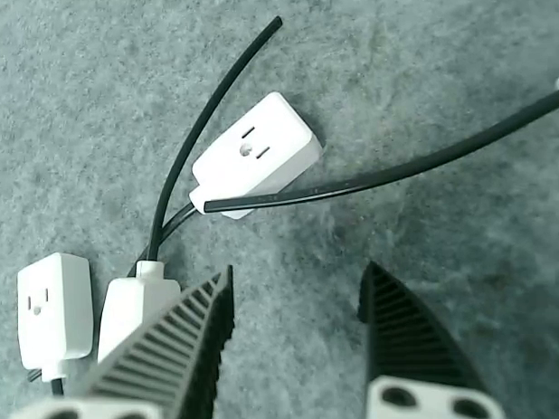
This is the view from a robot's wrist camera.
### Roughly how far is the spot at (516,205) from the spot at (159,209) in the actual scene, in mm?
about 140 mm

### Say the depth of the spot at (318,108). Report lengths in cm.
about 17.5 cm

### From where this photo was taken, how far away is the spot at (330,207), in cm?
about 15.9 cm

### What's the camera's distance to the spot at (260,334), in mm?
about 164 mm

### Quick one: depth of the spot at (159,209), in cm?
about 18.3 cm

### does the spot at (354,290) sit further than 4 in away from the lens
yes

